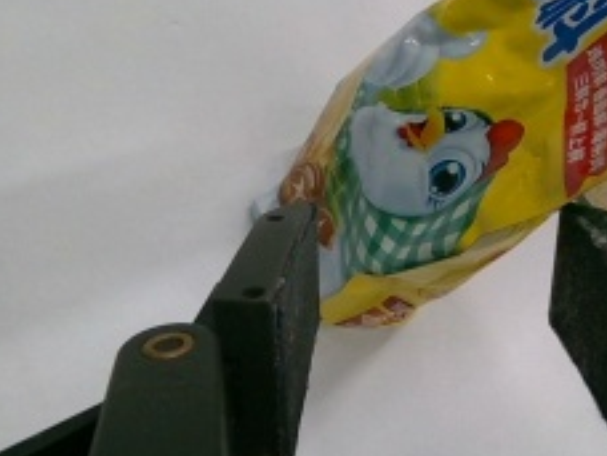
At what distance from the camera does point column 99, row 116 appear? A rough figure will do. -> 0.20m
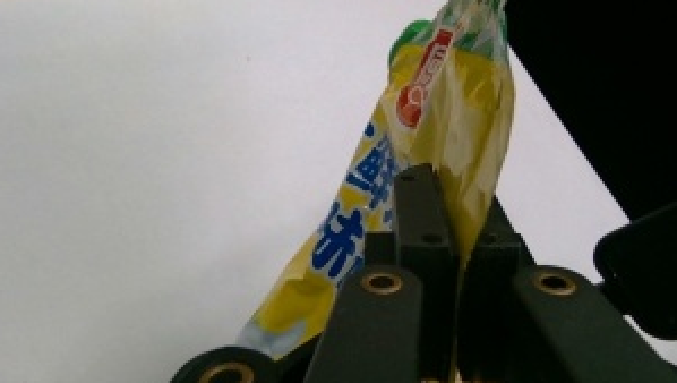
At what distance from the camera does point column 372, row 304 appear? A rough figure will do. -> 0.07m
